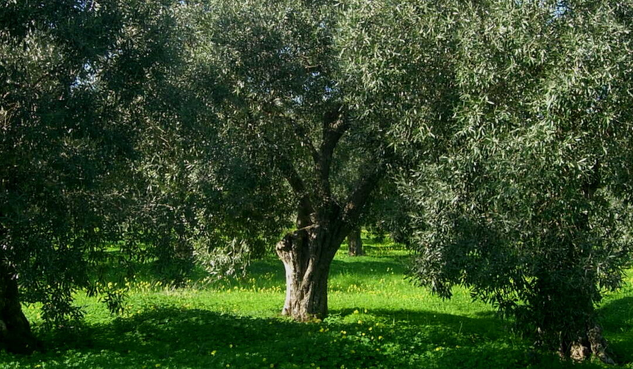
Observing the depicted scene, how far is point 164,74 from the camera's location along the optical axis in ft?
37.5

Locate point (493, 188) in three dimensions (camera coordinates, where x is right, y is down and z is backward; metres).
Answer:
(2.72, 0.07, -9.40)

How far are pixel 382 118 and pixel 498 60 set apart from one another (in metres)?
2.53

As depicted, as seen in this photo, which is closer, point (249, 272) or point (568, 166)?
point (568, 166)

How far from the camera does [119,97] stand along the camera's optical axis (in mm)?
11203

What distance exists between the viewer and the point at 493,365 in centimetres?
1199

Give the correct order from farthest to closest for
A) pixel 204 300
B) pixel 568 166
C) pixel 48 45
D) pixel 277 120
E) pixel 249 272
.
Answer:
pixel 249 272
pixel 204 300
pixel 277 120
pixel 48 45
pixel 568 166

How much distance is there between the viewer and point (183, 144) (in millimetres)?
12016

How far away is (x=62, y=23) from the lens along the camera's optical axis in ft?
30.9

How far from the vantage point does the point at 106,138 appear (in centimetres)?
1002

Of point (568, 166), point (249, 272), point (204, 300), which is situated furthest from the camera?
point (249, 272)

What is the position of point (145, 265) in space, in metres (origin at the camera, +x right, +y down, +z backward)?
(-3.47, 1.63, -12.42)

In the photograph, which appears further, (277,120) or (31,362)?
(277,120)

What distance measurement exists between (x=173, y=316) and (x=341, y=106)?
7231mm

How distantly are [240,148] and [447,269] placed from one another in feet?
16.6

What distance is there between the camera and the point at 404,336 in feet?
46.1

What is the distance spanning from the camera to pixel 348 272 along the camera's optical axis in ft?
89.2

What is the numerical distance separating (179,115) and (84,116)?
192 cm

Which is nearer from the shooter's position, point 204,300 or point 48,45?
point 48,45

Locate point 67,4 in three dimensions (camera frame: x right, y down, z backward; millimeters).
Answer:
(-3916, -2830, -9617)

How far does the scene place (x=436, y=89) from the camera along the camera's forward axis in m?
10.6

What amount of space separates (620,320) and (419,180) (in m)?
10.6

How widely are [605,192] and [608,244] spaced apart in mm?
1993
